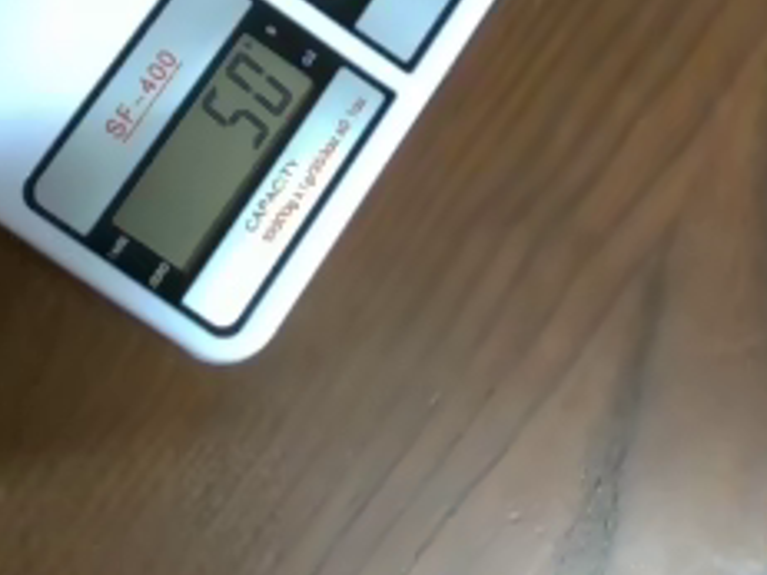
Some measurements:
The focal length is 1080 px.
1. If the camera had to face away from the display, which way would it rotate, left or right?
Right.
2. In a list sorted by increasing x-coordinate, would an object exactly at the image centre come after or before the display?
After.
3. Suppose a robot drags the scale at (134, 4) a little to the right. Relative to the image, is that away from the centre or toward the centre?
Toward the centre.
